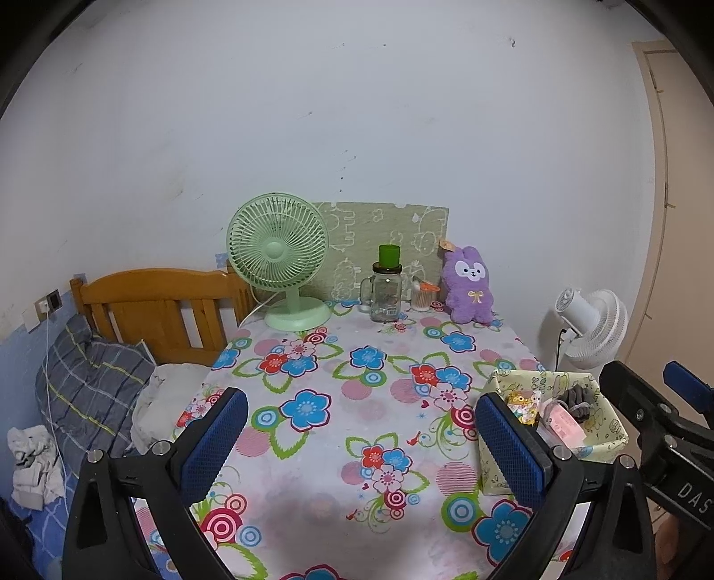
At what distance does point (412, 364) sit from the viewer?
0.53 metres

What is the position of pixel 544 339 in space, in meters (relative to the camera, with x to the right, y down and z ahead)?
(0.722, 0.107, 0.902)

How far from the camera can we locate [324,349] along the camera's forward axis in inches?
22.74

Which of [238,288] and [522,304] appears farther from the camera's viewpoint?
[522,304]

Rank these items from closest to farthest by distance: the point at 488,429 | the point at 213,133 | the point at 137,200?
the point at 488,429, the point at 213,133, the point at 137,200

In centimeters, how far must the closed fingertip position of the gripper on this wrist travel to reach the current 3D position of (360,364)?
40.7

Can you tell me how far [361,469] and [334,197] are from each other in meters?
0.64

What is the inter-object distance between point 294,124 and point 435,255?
544 mm

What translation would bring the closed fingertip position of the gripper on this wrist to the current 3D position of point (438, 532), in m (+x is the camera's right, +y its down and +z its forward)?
(0.090, 0.217, 0.099)

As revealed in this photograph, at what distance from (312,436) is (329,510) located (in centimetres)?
12.4

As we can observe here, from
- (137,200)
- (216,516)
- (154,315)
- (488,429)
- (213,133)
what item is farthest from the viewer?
(154,315)

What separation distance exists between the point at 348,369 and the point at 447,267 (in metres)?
0.40

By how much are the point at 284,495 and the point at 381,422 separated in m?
0.18

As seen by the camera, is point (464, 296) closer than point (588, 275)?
Yes

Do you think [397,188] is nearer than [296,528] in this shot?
No

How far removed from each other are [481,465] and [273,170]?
0.79m

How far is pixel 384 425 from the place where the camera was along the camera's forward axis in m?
0.39

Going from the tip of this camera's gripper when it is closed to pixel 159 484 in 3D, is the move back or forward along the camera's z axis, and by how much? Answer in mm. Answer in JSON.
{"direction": "back", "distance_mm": 83}

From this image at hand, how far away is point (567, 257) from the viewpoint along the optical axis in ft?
2.50

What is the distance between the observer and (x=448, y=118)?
1.931ft

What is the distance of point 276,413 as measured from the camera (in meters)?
0.41

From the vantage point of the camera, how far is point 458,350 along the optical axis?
0.57 meters

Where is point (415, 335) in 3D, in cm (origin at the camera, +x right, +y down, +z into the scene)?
(12.8, 5.4, 63.1)

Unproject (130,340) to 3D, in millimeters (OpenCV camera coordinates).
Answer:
(-926, 114, 820)

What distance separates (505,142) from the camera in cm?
60.9

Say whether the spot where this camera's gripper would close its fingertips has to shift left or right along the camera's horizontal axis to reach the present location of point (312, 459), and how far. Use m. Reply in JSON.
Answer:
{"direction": "left", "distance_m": 0.064}

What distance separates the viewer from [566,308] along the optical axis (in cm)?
67.6
